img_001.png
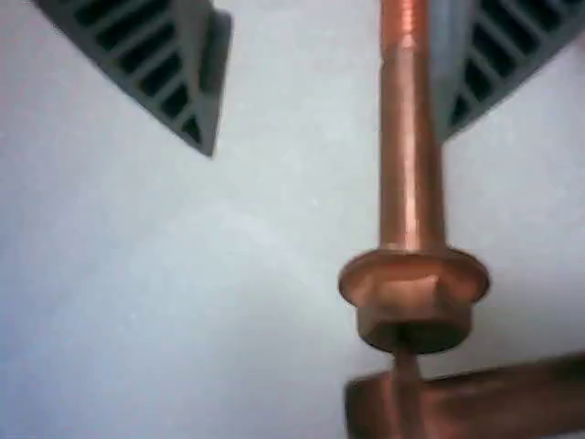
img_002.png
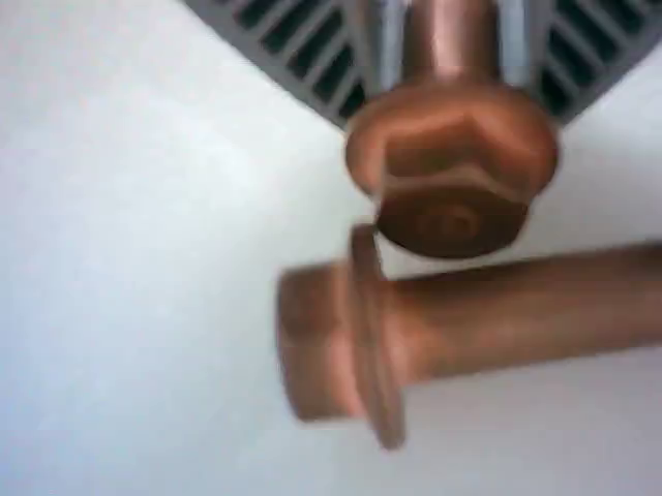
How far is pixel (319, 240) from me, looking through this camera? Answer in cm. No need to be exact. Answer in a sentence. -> It's 14 centimetres away.
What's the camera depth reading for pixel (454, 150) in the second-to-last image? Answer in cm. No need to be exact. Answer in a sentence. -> It's roughly 15 centimetres from the lens.
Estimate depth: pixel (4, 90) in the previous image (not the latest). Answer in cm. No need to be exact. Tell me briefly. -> Close to 14 centimetres.
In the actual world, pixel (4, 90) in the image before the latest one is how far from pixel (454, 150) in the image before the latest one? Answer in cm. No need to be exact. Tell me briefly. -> Roughly 16 centimetres.
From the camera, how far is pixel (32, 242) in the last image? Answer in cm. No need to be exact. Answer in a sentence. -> It's roughly 14 centimetres from the lens.
